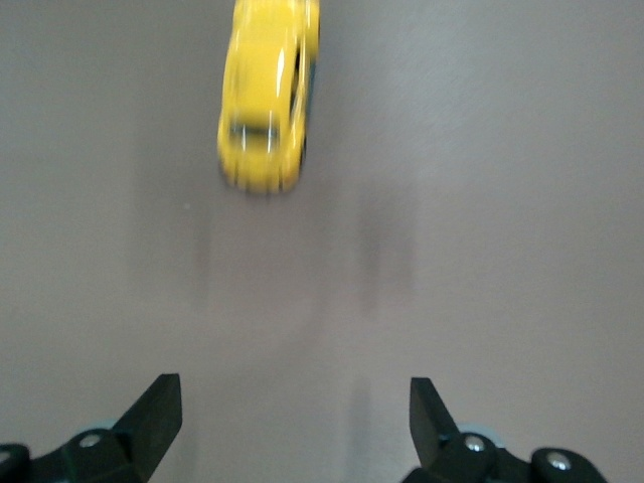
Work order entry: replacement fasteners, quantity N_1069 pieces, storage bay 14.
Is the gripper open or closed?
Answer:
The gripper is open, with its two fingers spread well apart.
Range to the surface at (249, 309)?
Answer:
Roughly 22.1 cm.
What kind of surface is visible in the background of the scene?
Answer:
A smooth, slightly glossy grey surface
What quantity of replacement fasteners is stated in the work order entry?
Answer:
The stated quantity is N_1069 pieces.
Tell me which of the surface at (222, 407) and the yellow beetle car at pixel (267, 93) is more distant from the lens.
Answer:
The surface at (222, 407) is more distant.
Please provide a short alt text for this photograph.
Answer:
A yellow toy car rests on a smooth grey surface beyond two black gripper fingers.
